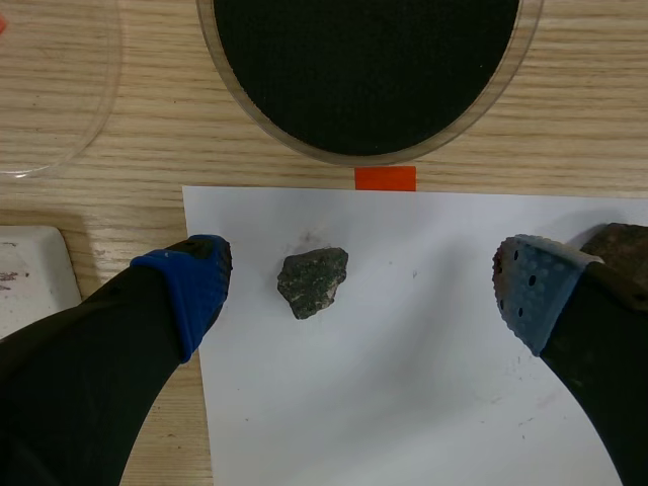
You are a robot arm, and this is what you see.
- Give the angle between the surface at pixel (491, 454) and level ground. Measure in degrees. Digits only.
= 1
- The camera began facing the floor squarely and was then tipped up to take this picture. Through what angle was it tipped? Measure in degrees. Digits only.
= 21
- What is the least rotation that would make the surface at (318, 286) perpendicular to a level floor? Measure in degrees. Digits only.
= 73
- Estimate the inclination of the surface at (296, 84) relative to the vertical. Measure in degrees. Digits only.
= 88
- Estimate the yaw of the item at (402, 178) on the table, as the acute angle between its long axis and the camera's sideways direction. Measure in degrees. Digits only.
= 0
